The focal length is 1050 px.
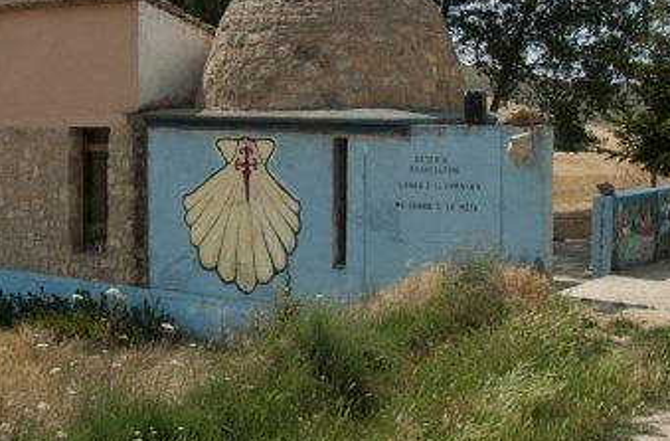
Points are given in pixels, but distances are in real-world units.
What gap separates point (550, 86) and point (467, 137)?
47.4 feet

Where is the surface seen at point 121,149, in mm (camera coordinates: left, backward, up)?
(3197, -15604, 1065)

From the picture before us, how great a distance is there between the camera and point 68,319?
15073 millimetres

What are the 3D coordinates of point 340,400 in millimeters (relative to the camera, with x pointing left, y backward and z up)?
(-39, -7554, -1270)

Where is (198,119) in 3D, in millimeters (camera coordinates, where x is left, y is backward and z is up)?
(1941, -14841, 1434)

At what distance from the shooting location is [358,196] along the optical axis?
14.0 m

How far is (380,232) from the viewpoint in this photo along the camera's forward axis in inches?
545

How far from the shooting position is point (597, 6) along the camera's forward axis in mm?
26101

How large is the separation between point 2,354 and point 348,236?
465cm

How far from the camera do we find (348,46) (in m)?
15.2

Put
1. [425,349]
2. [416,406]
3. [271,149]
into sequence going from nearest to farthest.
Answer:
[416,406] → [425,349] → [271,149]

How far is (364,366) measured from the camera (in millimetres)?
8063

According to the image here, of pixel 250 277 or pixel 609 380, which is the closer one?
pixel 609 380

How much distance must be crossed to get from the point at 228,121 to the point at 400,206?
2.83 m

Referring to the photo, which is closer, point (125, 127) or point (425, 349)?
point (425, 349)

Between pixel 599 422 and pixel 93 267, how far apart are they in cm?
1030

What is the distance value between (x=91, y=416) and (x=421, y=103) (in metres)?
9.70

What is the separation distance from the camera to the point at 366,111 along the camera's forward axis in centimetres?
1440

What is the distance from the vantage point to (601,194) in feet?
50.7

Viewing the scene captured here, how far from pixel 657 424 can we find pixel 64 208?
1090cm

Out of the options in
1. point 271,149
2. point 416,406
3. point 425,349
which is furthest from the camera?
point 271,149

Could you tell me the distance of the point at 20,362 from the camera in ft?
40.8

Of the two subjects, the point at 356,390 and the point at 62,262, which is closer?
the point at 356,390
